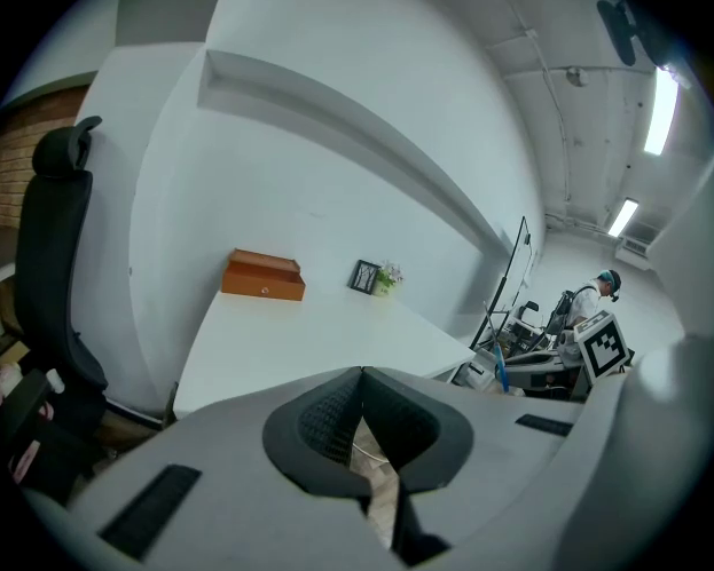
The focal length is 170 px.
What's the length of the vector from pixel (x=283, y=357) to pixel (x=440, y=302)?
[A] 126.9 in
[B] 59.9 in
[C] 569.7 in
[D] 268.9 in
B
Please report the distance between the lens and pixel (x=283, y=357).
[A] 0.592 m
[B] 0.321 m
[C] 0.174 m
B
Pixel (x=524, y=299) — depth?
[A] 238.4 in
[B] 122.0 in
B
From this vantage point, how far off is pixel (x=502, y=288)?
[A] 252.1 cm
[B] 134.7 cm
B
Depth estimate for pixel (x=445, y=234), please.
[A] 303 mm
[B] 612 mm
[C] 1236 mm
C
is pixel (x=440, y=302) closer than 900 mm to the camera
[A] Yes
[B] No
B
